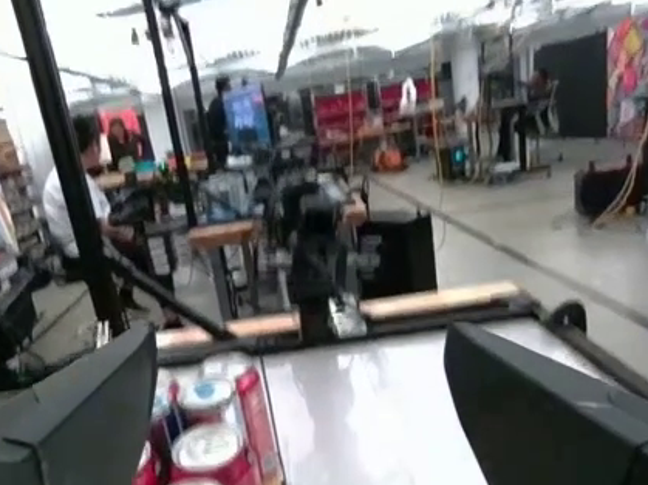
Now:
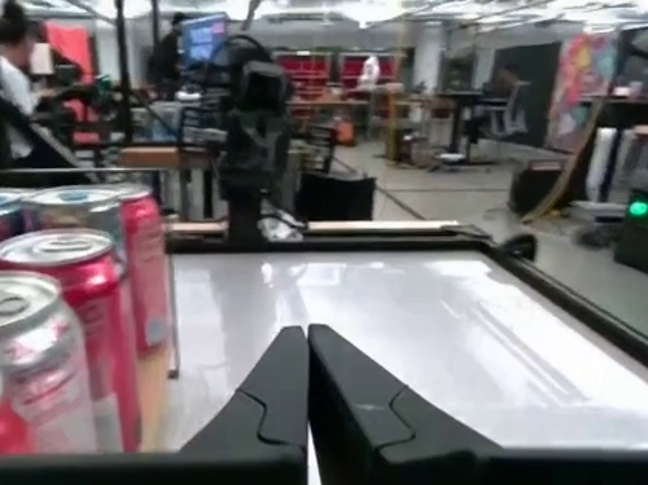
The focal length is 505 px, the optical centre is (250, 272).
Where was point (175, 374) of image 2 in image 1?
[284, 484]
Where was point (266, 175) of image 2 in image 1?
[331, 287]
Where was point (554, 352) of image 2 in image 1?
hidden
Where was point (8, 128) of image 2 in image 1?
[112, 275]
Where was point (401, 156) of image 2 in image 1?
[454, 175]
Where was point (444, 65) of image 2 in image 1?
[483, 76]
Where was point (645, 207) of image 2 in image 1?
out of view
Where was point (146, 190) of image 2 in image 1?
[246, 363]
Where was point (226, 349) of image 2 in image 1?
[319, 456]
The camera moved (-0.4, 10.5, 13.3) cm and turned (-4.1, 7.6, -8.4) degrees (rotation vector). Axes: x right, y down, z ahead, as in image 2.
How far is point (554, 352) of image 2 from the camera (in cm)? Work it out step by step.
In image 1: hidden, so can't triangulate
Estimated depth ≈ 47.3 cm
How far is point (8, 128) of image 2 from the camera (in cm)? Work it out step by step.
In image 1: (112, 275)
Lens distortion: small
Without the rotation = (112, 275) rotated by (4.1, -7.6, 8.4) degrees = (40, 212)
Shift in y = 212 - 128 = 84 px
Pixels from centre = 212 - 272 = -60 px
Depth = (focal length · move down - pixels from centre · move ahead) / shift = (505 · 10.5 - (-60) · 13.3) / 84 = (5302.5 - (-798)) / 84 = 6100.5 / 84 = 72.6 cm
